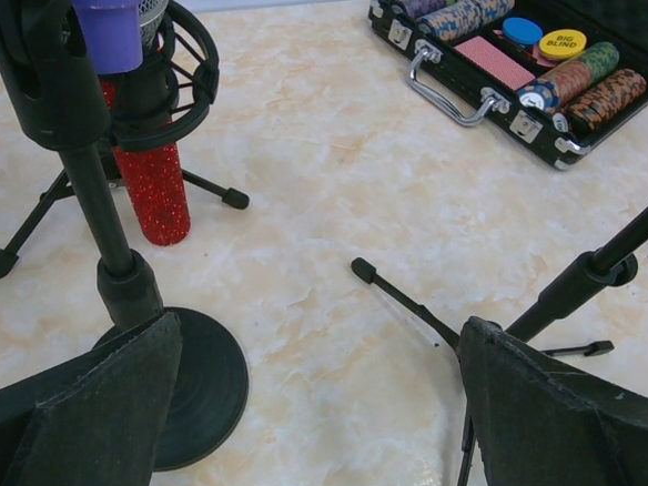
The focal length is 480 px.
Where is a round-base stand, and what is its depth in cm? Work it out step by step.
Position in the image: (211, 388)
Edges: (199, 459), (208, 316)
Size in the image = √((208 - 199)² + (459 - 316)²) = 143 px
Physical size ≈ 9.6 cm
Distance = focal length × physical size / size in the image = 480 × 9.6 / 143 = 32.2 cm
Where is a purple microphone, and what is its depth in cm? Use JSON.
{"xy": [109, 22], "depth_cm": 14.5}
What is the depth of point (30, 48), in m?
0.112
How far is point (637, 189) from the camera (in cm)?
49.9
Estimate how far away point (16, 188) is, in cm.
39.6
